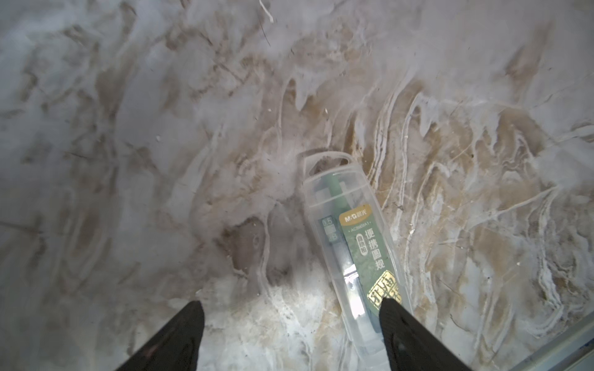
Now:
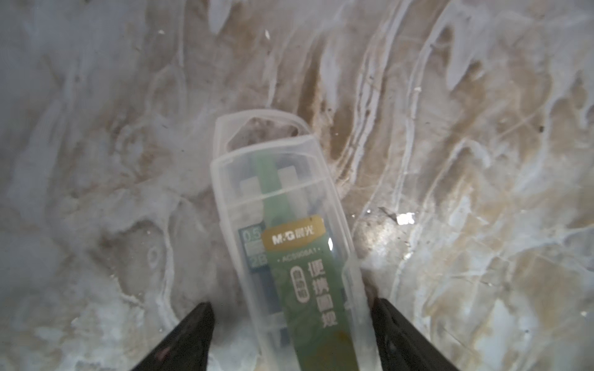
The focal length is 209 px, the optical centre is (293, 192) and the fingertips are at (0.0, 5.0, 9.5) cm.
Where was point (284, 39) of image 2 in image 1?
[335, 112]
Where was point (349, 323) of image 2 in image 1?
[391, 266]
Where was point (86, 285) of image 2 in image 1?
[209, 264]
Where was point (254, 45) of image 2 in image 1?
[319, 116]
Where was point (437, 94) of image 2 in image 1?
[416, 139]
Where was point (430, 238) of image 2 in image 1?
[423, 220]
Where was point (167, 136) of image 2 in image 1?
[270, 165]
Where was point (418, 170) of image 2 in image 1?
[411, 180]
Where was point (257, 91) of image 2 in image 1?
[321, 139]
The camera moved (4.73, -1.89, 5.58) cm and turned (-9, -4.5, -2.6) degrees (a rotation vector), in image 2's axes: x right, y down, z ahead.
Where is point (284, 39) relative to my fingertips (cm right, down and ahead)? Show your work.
In image 1: (335, 112)
Lens distortion: small
Without the rotation = (335, 112) rotated by (9, 4.5, 2.6) degrees = (361, 72)
Shift in x = 361 − 284 = 77 px
Pixels from centre = 361 − 293 = 68 px
Depth = (focal length × move right − pixels from centre × move ahead) / shift = (209 × 4.73 − 68 × 5.58) / 77 = (988.57 − 379.44) / 77 = 609.13 / 77 = 7.9 cm
Right of the camera ≈ -0.3 cm
Down from the camera ≈ -5.5 cm
Offset = (right, down, depth) − fingertips = (-0.3, -5.5, 7.9) − (0.0, 5.0, 9.5) = (-0.3, -10.5, -1.6) cm
Is that point where the fingertips would close? no
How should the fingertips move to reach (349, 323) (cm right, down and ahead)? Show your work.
In image 1: (391, 266)
Lens distortion: small
Without the rotation = (391, 266) rotated by (9, 4.5, 2.6) degrees = (404, 238)
Shift in y = 238 − 323 = -85 px
Pixels from centre = 238 − 192 = 46 px
Depth = (focal length × move down − pixels from centre × move ahead) / shift = (209 × (-1.89) − 46 × 5.58) / (-85) = (-395.01 − 256.68) / (-85) = -651.69 / (-85) = 7.7 cm
Right of the camera ≈ 2.1 cm
Down from the camera ≈ 4.5 cm
Offset = (right, down, depth) − fingertips = (2.1, 4.5, 7.7) − (0.0, 5.0, 9.5) = (2.1, -0.5, -1.8) cm
Is that point where the fingertips would close? maybe
